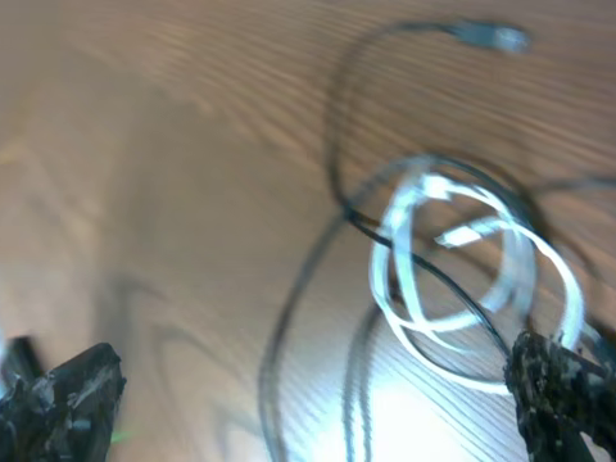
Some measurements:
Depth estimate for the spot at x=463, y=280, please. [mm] 261
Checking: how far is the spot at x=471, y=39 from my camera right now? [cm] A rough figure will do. 29
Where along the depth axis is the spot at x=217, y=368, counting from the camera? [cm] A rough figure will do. 36
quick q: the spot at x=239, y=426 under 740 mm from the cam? Yep.
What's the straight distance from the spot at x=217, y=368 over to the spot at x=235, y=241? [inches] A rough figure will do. 4
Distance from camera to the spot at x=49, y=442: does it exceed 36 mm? Yep.
